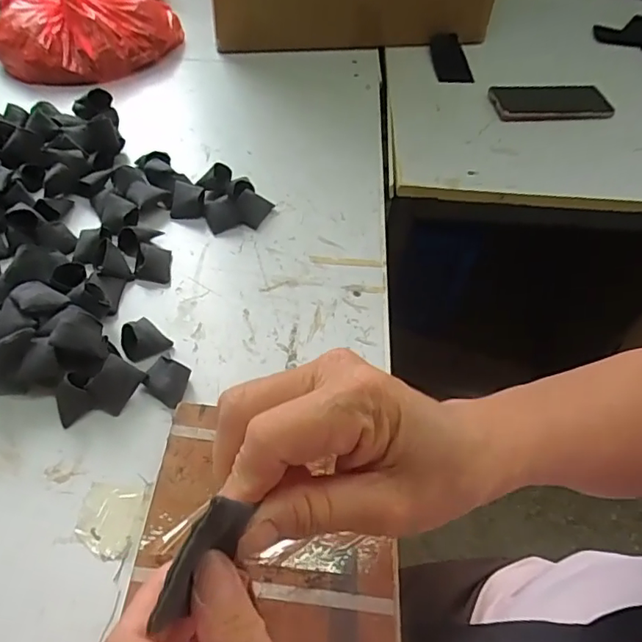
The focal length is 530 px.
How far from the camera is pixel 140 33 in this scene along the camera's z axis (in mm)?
804

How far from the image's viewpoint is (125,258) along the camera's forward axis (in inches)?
22.08

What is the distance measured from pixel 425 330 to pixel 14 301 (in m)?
0.915

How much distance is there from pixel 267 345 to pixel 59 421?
0.638 feet

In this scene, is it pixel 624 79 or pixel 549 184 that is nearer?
pixel 549 184

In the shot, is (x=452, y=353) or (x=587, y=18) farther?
(x=452, y=353)

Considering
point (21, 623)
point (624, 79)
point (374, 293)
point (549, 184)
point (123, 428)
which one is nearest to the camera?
point (21, 623)

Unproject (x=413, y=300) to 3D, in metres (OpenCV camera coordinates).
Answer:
(0.193, -0.043, 1.145)

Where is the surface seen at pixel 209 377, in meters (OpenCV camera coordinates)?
(-0.102, 0.051, 0.476)

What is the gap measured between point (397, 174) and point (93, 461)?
0.479m

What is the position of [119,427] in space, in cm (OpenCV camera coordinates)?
(-17.1, 9.0, 43.5)

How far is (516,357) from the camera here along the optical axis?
1251mm

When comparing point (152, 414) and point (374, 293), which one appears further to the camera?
point (374, 293)

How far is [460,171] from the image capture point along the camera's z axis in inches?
27.19

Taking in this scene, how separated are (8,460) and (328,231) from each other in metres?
0.393

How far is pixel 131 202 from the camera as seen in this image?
0.580 metres

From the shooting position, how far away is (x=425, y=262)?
3.452 ft

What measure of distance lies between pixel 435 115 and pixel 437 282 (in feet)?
1.339

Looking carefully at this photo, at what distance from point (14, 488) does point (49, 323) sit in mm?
146

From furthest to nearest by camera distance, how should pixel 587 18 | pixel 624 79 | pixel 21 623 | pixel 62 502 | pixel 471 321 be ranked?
pixel 471 321
pixel 587 18
pixel 624 79
pixel 62 502
pixel 21 623

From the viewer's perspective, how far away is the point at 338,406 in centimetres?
17.6

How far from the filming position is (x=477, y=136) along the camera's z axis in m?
0.735

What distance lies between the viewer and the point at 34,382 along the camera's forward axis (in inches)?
17.13
